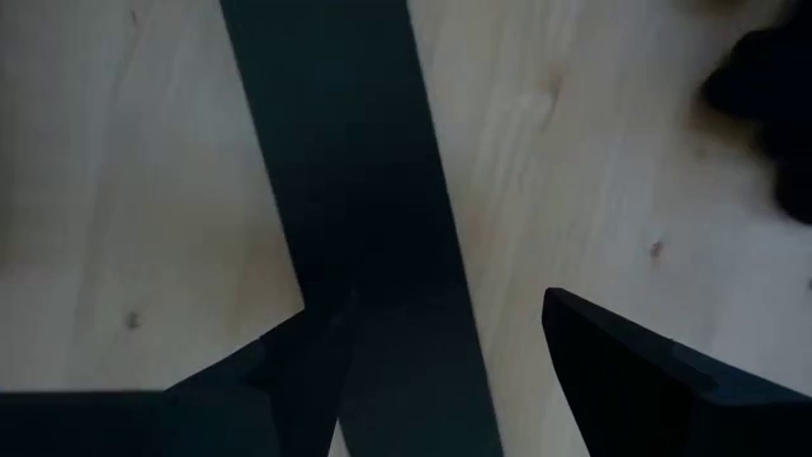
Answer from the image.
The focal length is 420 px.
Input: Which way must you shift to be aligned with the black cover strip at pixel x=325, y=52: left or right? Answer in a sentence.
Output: Horizontally, the black cover strip at pixel x=325, y=52 is offset from the gripper to the left.
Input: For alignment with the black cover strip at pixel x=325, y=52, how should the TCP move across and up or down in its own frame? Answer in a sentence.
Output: The in-plane displacement from the gripper axis to the black cover strip at pixel x=325, y=52 amounts to 3.5 cm to the left and 6.2 cm up.
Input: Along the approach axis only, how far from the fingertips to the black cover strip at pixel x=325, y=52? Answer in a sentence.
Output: Only counting the approach direction, the black cover strip at pixel x=325, y=52 is forward of the fingertip plane by 3.8 cm.
